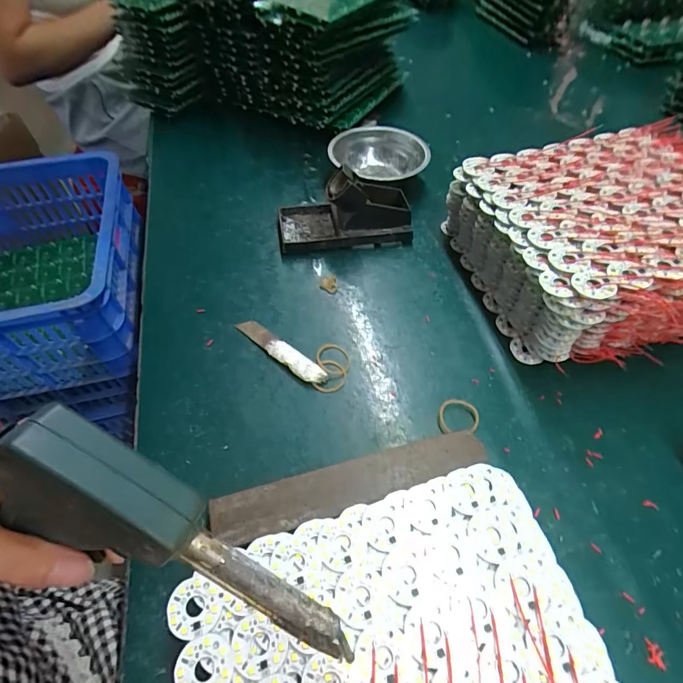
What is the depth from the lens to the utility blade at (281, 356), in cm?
37.1
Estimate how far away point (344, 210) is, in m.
0.43
